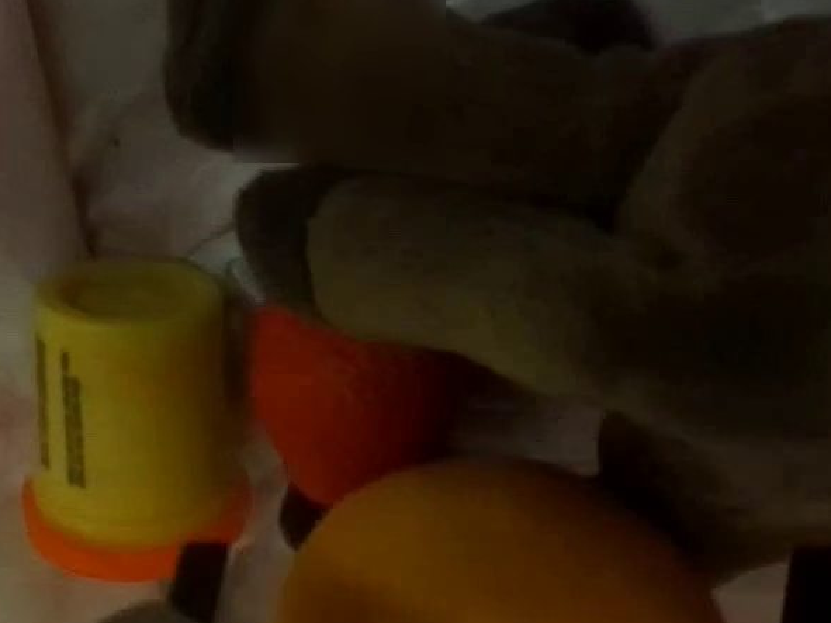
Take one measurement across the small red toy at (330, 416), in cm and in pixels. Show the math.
Physical size ≈ 4.2 cm
Edge pixels: (252, 395), (450, 450)
Size in the image = √((450 - 252)² + (450 - 395)²) = 205 px
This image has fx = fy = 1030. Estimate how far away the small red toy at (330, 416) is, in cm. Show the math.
Distance from the camera = focal length × physical size / size in the image = 1030 × 4.2 / 205 = 21.1 cm
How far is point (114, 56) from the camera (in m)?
0.20
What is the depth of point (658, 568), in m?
0.16
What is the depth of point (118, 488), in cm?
22.3
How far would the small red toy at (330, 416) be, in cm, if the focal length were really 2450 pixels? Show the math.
Distance from the camera = focal length × physical size / size in the image = 2450 × 4.2 / 205 = 50.2 cm
